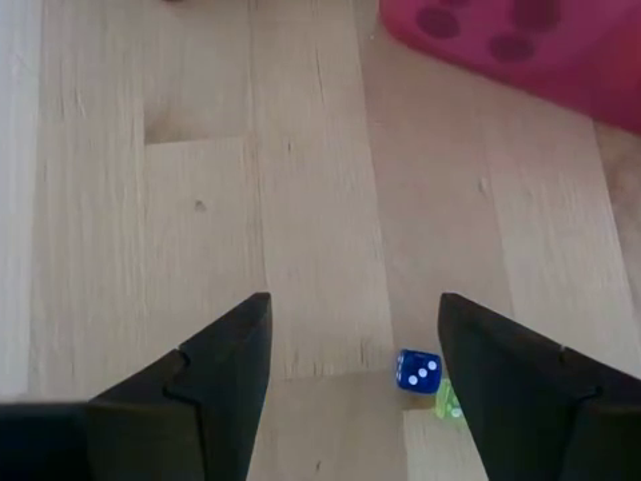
The tiny blue die has a width of 15mm.
The depth of the yellow-green bead is 155mm.
